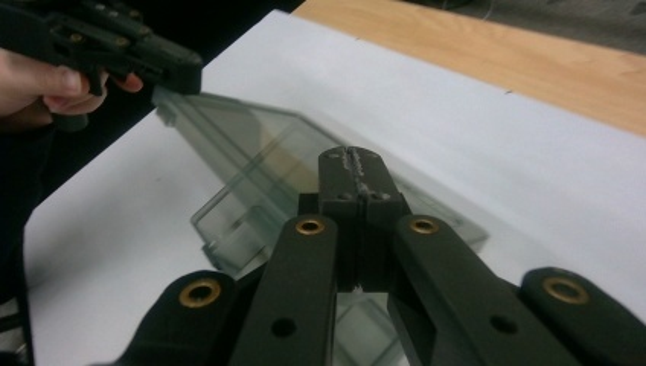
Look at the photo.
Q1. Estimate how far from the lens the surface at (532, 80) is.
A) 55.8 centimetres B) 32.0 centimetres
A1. B

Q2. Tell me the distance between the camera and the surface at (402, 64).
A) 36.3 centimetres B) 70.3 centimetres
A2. A

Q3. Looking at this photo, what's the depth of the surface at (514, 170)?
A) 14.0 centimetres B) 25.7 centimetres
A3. B

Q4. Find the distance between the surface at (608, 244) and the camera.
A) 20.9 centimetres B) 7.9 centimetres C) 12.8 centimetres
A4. A

